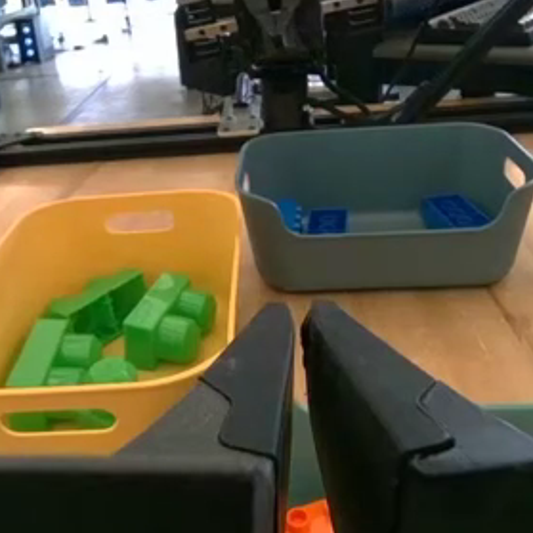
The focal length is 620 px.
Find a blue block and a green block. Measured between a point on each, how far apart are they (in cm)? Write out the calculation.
Blue block: at (449, 213), depth ≈ 49.3 cm
Green block: at (29, 371), depth ≈ 33.3 cm
Difference across the image ≈ 29.5 cm
Depth difference = 49.3 − 33.3 = 16.0 cm
Distance = √(difference across the image² + depth difference²) = √(29.5² + 16.0²) = 33.6 cm
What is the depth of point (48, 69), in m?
5.51
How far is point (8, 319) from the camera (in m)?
0.36
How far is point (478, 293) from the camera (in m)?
0.42
